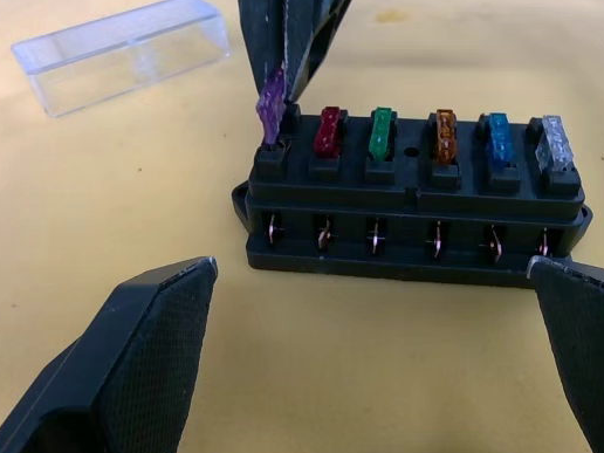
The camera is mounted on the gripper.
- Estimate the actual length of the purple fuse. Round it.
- 2cm
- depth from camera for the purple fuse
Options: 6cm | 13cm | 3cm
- 13cm
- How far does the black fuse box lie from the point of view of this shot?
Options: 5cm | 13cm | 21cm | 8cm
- 13cm
